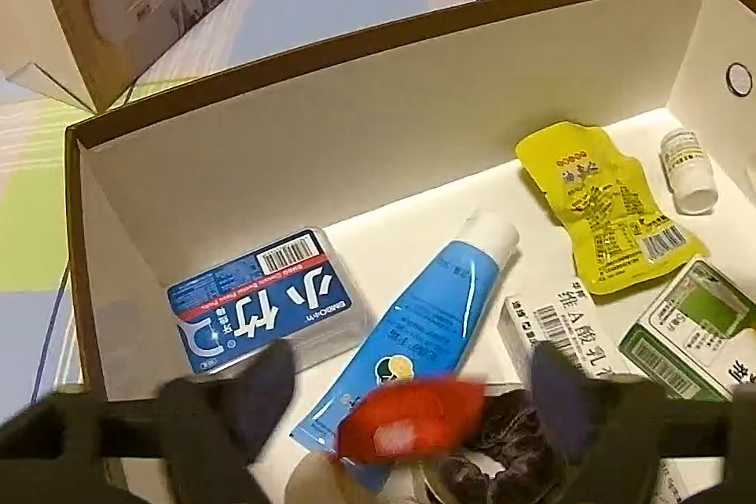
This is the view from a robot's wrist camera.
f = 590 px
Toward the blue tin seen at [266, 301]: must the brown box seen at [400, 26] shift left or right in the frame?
left
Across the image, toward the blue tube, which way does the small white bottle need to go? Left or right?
left
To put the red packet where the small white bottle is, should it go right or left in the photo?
right
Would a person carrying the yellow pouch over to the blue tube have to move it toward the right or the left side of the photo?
left
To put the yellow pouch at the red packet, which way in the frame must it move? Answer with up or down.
down
